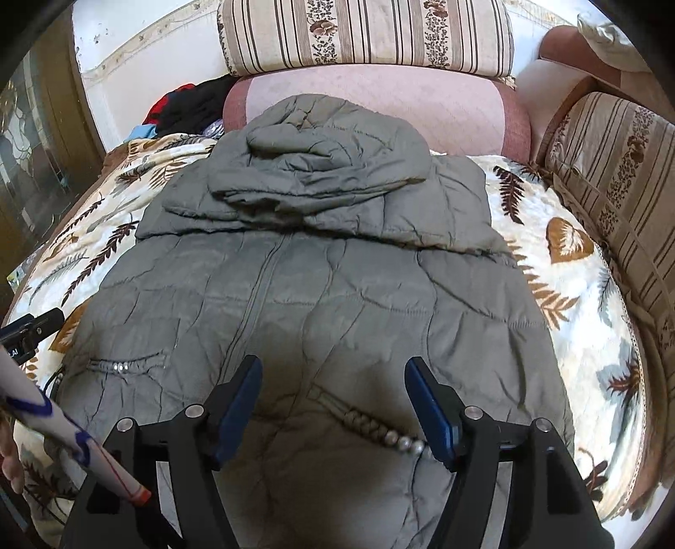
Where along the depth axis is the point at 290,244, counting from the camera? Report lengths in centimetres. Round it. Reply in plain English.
The depth is 27 centimetres.
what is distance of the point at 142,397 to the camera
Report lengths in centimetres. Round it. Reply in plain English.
About 16 centimetres.
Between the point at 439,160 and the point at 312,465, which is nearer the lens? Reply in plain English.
It looks like the point at 312,465 is nearer.
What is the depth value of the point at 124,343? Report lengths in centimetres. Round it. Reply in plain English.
19 centimetres.
